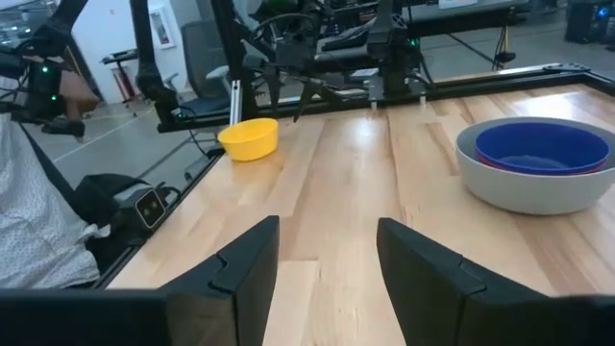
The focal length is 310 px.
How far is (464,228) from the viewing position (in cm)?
33.6

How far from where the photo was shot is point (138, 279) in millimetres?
360

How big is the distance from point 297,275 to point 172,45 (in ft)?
14.642

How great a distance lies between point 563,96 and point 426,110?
0.250 metres

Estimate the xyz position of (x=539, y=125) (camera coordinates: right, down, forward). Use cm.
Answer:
(28.5, -6.0, 37.6)

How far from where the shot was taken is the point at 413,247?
7.9 cm

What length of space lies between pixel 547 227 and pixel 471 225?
0.070m

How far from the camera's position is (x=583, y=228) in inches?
11.99

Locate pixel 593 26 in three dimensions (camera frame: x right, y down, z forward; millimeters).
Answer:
(3525, -1820, 3799)

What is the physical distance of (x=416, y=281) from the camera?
0.076 meters

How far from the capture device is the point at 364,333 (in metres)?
0.253

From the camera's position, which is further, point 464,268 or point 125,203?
point 125,203

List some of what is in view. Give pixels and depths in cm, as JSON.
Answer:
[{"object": "dark blue bowl", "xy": [540, 147], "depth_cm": 38.1}]

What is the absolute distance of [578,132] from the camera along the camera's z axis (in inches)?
13.70

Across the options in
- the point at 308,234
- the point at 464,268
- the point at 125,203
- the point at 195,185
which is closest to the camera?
the point at 464,268

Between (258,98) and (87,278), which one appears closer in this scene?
(87,278)

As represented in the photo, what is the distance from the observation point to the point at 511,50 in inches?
46.04

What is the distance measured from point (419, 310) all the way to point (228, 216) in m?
0.392
